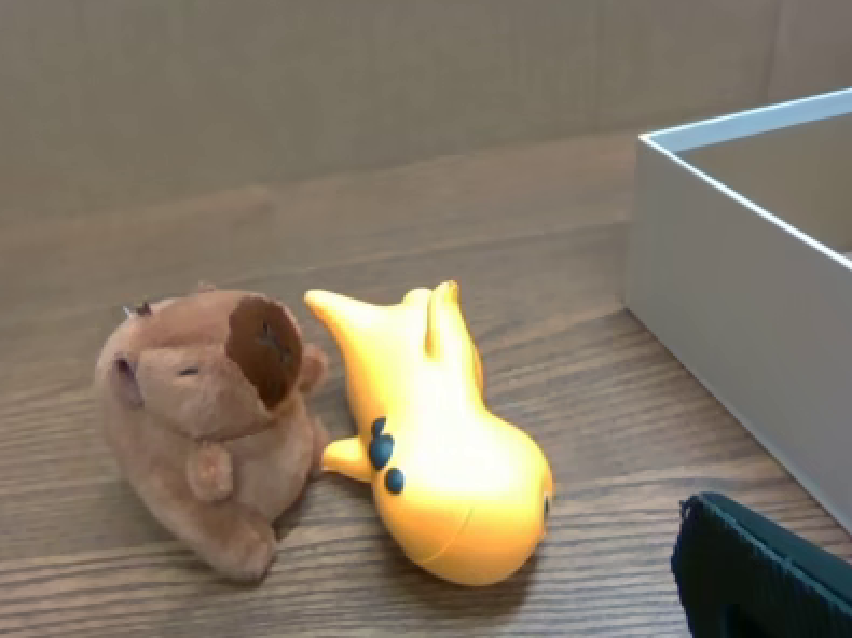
Suppose a bug flipped the camera feed horizontally. Would the brown plush animal near (210, 371) then show up to the left or right of the yellow toy near (449, 462)?
(A) right
(B) left
A

Excluding the object nearer the right edge of the view, which one remains, the brown plush animal near (210, 371) or the yellow toy near (449, 462)?
(A) the yellow toy
(B) the brown plush animal
B

